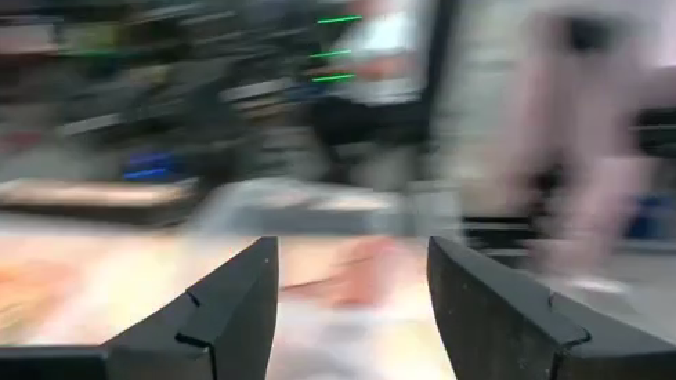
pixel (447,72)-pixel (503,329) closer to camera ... Pixel (503,329)
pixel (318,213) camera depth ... 53.8cm
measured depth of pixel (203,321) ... 6.4cm
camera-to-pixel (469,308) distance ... 8.5cm
